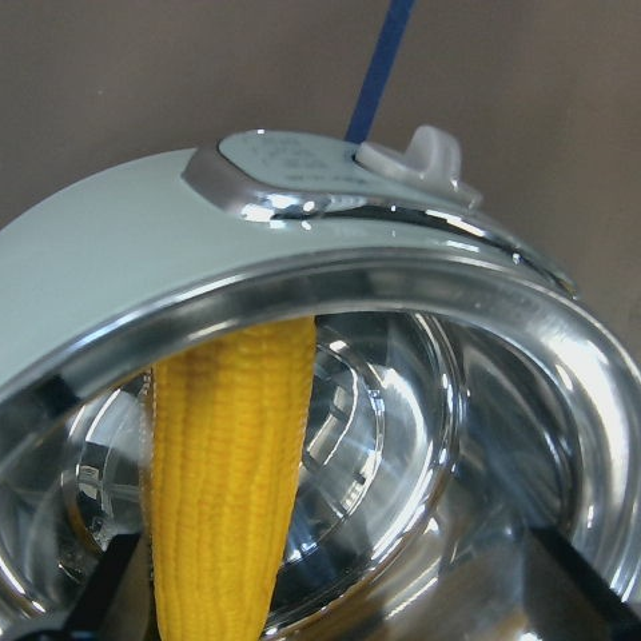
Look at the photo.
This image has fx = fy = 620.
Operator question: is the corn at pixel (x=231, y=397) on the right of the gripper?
No.
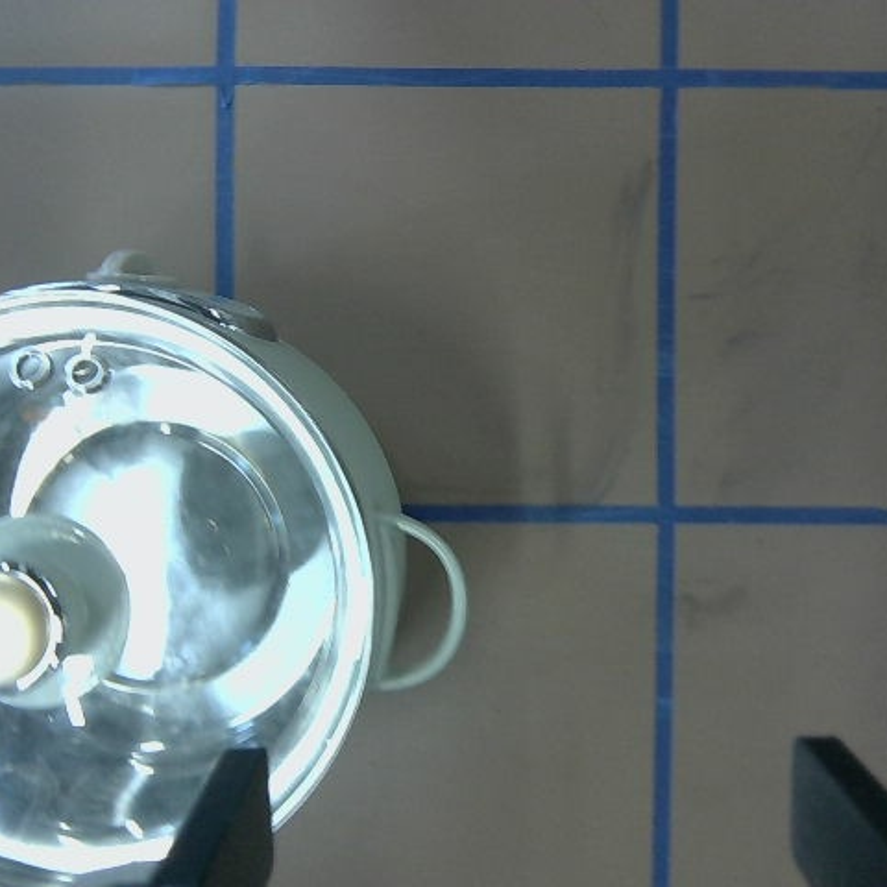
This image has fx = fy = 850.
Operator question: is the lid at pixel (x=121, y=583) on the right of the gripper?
No.
